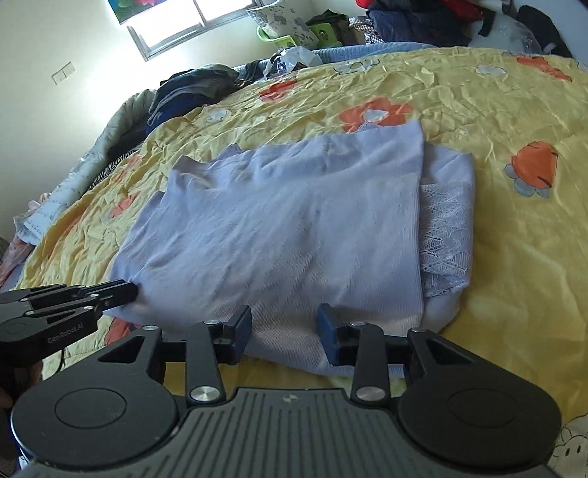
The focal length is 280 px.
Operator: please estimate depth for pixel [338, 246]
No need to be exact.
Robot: It's about 0.18 m away.
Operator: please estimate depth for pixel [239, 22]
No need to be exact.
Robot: It's about 1.85 m away.
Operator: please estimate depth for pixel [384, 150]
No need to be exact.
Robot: It's about 0.25 m away.
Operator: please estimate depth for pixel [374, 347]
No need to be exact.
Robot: It's about 0.08 m away.
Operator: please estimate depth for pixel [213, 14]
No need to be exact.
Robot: It's about 1.70 m away.
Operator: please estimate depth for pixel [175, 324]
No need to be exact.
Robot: It's about 0.19 m away.
